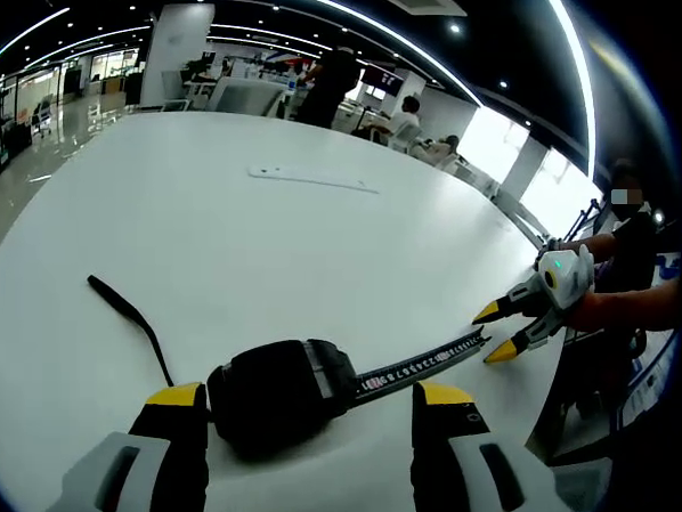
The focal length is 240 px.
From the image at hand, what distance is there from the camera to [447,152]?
10.919 feet

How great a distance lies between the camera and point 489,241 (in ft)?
2.28

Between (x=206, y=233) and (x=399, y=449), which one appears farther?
(x=206, y=233)

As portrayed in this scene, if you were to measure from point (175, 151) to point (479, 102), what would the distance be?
673.8cm

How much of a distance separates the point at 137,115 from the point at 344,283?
0.94 meters

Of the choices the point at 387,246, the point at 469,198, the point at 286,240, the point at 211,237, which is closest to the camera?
the point at 211,237

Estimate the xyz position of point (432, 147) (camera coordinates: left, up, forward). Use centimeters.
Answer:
(-151.1, 175.2, 342.6)

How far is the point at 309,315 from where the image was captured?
0.755ft

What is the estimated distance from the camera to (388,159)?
0.91 metres

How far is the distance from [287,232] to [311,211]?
0.254ft

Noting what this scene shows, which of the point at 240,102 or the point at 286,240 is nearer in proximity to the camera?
the point at 286,240

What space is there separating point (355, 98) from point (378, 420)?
17.802 feet

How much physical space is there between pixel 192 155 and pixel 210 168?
77 mm

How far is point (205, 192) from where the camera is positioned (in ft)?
1.03

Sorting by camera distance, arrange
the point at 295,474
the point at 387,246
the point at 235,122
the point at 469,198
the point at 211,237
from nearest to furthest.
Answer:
the point at 295,474
the point at 211,237
the point at 387,246
the point at 235,122
the point at 469,198

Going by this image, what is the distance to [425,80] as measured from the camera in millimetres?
5048

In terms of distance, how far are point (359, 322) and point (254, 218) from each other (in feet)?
0.63

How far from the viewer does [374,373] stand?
0.20 m

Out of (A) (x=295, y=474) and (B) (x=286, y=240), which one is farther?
(B) (x=286, y=240)

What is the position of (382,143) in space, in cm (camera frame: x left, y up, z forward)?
(-58.7, 152.6, 298.2)

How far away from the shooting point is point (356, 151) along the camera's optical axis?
81.9 centimetres

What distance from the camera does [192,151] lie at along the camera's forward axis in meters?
0.41

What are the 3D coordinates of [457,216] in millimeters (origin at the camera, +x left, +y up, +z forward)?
(-386, 134, 721)
